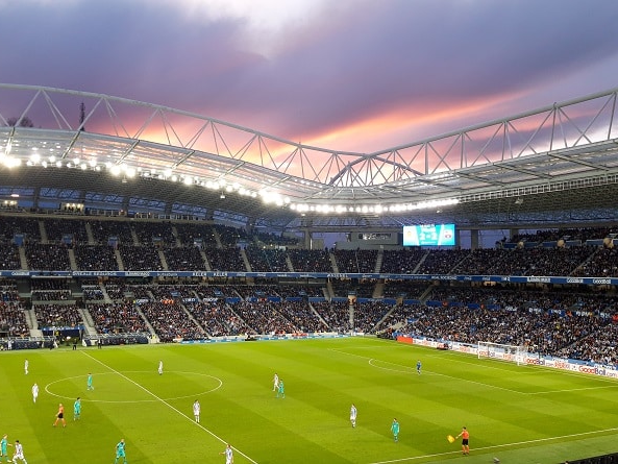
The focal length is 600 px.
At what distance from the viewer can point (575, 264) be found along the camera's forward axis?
2500 inches

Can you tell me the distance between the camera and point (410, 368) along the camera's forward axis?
4712 centimetres

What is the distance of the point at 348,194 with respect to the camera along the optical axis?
2515 inches

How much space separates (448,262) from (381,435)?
54.3 metres

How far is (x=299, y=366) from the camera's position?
154 ft

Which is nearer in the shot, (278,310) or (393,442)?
(393,442)

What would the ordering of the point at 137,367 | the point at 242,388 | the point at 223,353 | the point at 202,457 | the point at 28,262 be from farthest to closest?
1. the point at 28,262
2. the point at 223,353
3. the point at 137,367
4. the point at 242,388
5. the point at 202,457

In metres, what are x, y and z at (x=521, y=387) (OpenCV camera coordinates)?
(13.76, 10.09, 40.29)

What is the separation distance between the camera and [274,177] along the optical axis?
56.7 meters

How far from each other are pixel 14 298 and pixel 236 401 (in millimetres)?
39419

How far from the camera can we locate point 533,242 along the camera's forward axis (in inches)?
2918

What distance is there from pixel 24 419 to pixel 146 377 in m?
12.4

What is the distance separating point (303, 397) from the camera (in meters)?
35.0

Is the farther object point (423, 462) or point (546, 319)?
point (546, 319)

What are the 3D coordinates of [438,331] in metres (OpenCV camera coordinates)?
(13.86, 10.66, 66.20)

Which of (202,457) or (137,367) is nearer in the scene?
(202,457)

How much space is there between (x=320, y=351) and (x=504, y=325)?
1969 cm

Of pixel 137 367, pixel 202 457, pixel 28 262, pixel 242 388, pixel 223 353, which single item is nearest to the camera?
pixel 202 457

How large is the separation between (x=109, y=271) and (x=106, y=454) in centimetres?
4776

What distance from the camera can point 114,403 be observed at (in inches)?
1269

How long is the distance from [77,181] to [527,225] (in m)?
53.0

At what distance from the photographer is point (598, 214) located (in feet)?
218

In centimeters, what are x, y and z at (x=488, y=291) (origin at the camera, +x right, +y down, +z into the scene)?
(2128, 708, 7364)
